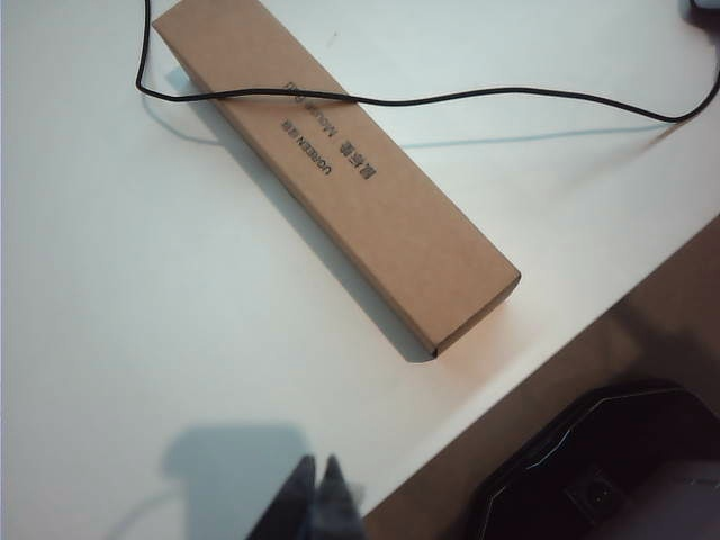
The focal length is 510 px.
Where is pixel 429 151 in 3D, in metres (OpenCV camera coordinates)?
(0.045, -0.091, 0.385)

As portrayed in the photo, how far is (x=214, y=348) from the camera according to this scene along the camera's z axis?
0.359 meters

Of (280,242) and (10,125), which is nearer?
(280,242)

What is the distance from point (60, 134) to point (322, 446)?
319 mm

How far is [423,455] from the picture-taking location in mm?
332

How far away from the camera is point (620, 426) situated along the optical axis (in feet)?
2.880

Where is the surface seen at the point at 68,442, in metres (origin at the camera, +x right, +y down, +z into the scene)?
(-0.206, 0.117, 0.350)

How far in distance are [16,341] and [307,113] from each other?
10.53 inches

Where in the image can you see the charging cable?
[451, 97]

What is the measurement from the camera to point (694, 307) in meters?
1.054

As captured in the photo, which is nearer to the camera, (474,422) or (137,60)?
(474,422)

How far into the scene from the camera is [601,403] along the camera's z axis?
888 mm

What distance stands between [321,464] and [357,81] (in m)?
0.285

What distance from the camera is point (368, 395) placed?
344 mm

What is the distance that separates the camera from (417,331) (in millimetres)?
305

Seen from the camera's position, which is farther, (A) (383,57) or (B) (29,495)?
(A) (383,57)

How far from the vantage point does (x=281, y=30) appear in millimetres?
339

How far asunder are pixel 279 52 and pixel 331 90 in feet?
0.149
